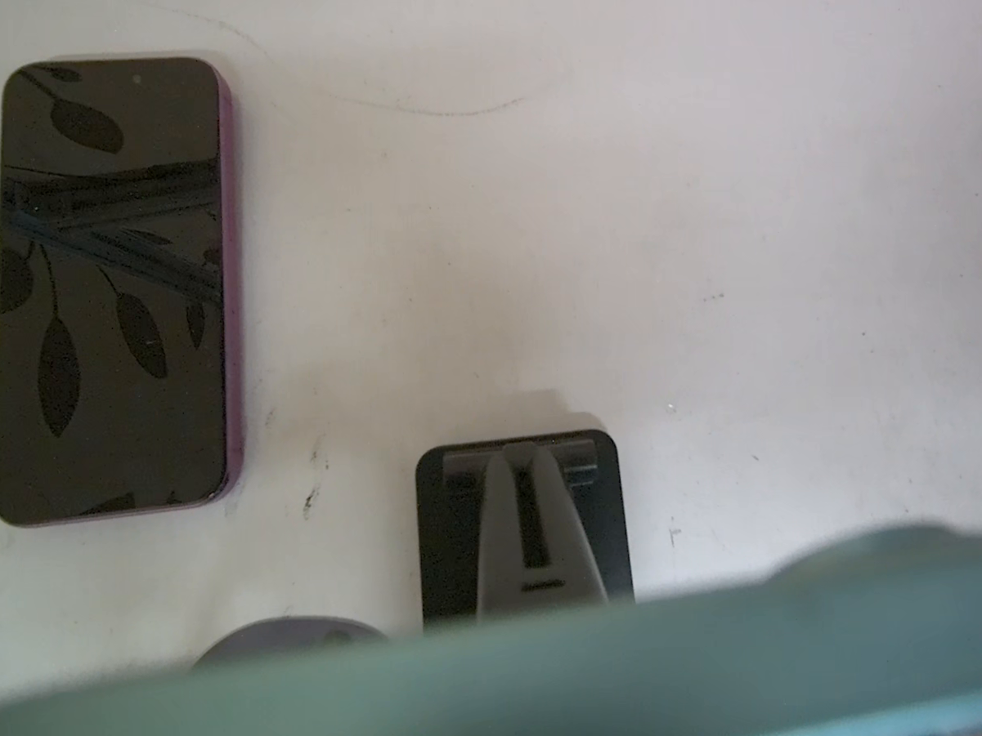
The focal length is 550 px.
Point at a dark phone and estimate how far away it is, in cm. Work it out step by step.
Position in the image: (112, 422)
Edges: (108, 60), (115, 511)
Span in pixels = √((115 - 108)² + (511 - 60)²) = 451 px
Physical span ≈ 14.6 cm
Depth = focal length · physical span / span in pixels = 550 · 14.6 / 451 = 17.8 cm
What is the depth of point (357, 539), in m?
0.18
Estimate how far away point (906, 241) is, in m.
0.23
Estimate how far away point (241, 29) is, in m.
0.21
